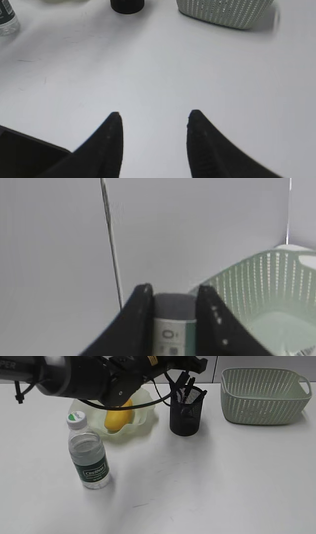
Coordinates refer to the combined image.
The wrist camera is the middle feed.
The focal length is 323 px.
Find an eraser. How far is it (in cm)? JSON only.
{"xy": [175, 354], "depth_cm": 10.2}
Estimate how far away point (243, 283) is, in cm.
42.6
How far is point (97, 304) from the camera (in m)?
0.373
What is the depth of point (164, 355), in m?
0.102
